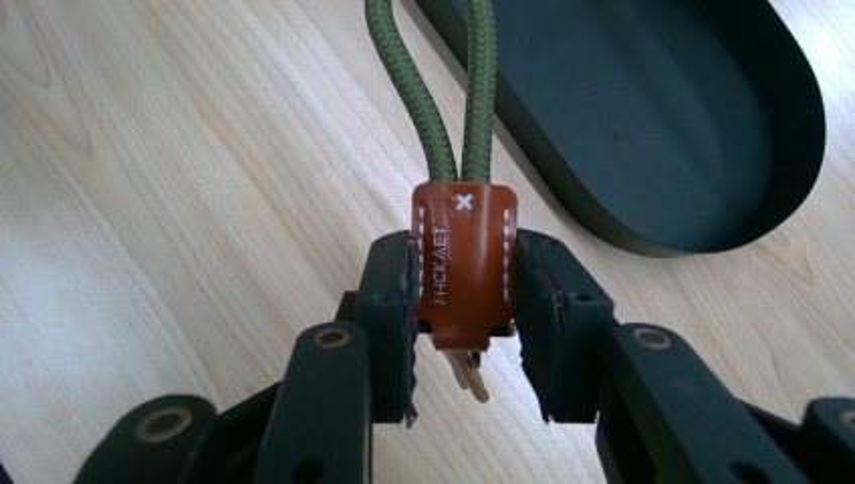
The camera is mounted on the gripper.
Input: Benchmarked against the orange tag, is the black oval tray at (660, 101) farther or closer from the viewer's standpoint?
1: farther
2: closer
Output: 1
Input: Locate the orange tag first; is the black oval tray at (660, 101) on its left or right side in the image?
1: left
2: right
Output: 2
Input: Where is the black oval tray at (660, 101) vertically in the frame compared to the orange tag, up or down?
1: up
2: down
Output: 1
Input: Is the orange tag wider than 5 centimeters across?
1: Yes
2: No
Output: 2
